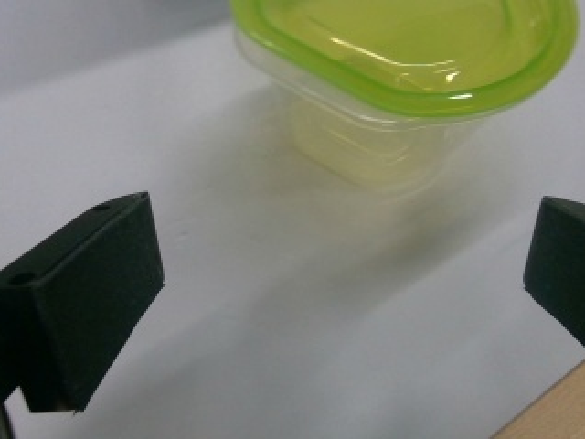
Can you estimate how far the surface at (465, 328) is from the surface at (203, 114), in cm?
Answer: approximately 13.4 cm
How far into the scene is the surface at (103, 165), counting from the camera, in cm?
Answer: approximately 15.9 cm
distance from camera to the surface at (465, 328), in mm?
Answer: approximately 133 mm
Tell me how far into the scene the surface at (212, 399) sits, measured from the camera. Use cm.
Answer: approximately 12.0 cm
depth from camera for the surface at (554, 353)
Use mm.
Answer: approximately 130 mm
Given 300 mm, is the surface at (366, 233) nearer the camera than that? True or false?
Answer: true
